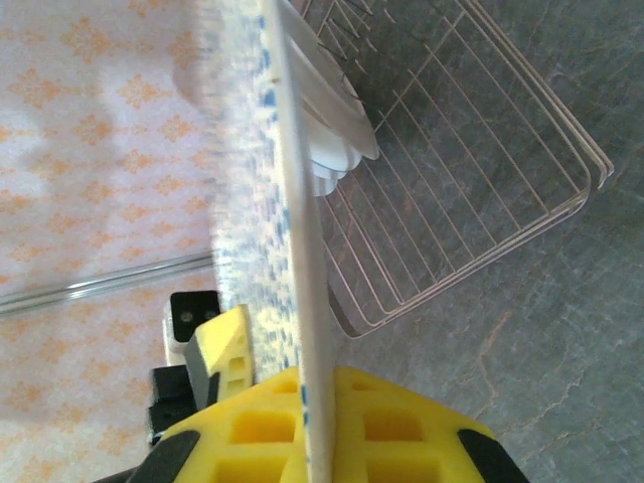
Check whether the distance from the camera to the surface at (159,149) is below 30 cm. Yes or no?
No

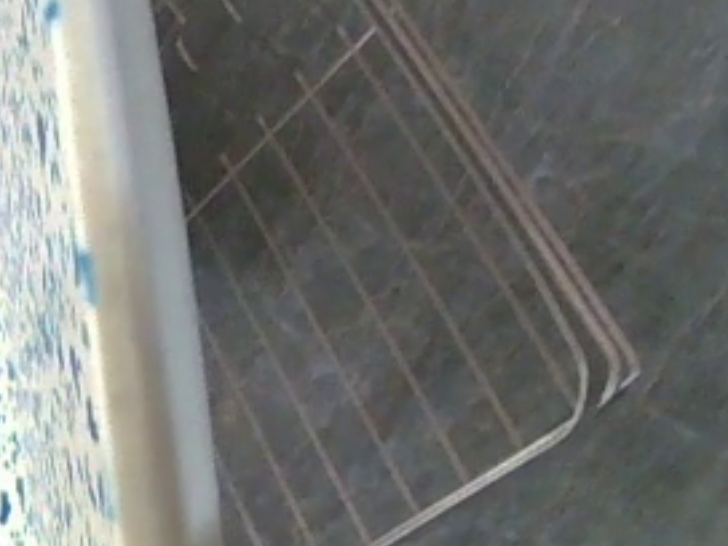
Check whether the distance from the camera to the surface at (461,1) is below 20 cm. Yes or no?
No

